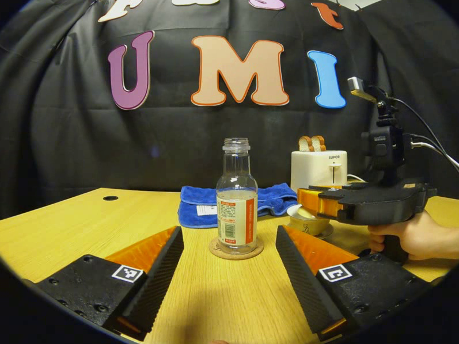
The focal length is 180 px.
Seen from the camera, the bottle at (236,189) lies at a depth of 10 inches.
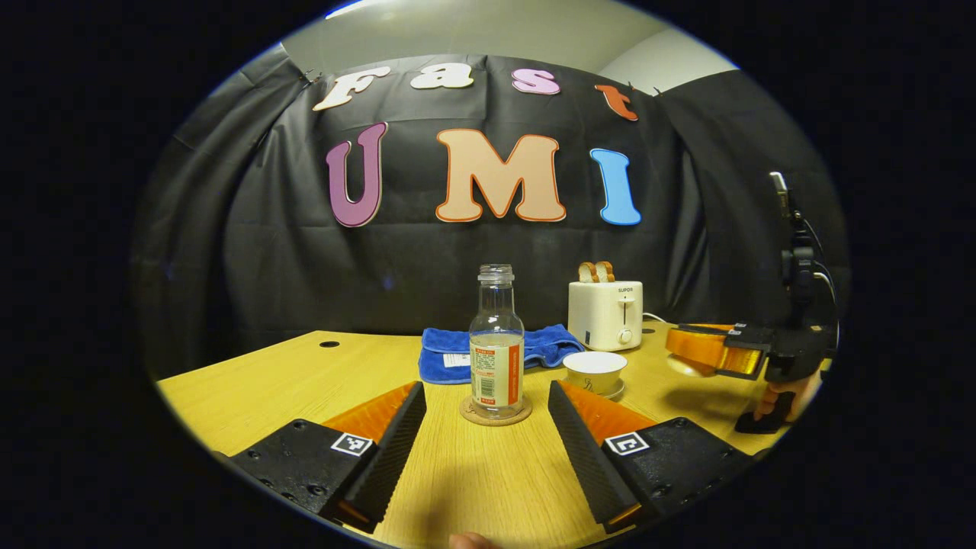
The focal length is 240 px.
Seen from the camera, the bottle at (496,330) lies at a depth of 10 inches.
